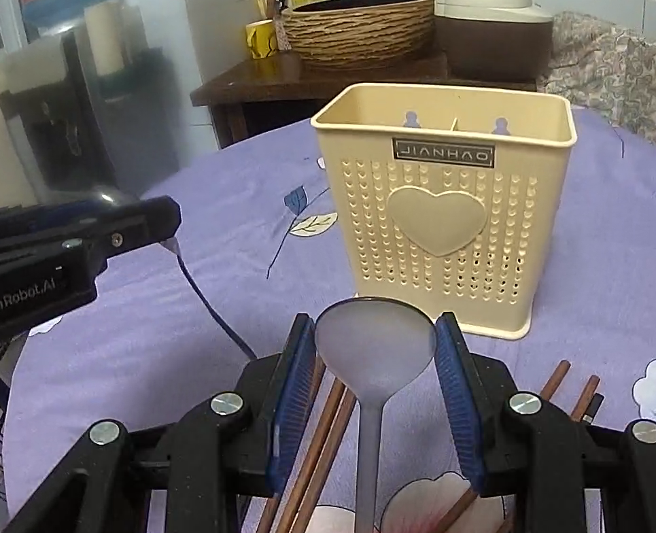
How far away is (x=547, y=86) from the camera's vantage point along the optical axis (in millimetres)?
665

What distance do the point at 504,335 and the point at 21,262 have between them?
275mm

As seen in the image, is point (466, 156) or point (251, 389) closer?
point (251, 389)

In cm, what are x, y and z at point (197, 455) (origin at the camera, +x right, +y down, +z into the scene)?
(-2.5, 3.6, 7.1)

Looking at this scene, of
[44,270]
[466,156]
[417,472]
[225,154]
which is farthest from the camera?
[225,154]

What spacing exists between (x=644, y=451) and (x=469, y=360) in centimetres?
4.6

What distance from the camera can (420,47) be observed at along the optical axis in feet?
2.66

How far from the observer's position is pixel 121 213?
14.7 centimetres

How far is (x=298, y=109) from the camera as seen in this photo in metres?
1.08

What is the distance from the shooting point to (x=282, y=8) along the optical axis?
1048 millimetres

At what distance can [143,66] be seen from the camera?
0.84 metres

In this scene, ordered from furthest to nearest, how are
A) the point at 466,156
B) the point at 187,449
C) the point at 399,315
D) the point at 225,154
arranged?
1. the point at 225,154
2. the point at 466,156
3. the point at 399,315
4. the point at 187,449

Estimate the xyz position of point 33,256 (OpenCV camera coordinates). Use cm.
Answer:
(-7.9, 0.0, 9.2)

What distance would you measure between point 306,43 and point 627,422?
87.2 centimetres

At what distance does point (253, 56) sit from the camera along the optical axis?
1.10 metres

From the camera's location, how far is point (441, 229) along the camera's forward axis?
0.23m

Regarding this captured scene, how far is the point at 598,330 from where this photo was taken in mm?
254

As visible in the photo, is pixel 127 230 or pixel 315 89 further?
pixel 315 89

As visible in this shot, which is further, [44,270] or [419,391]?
[419,391]

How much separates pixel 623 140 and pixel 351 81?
0.53 m

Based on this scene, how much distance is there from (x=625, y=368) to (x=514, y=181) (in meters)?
0.16

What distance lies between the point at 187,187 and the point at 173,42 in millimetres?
646

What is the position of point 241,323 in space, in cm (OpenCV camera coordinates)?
(-6.9, 4.5, 32.6)
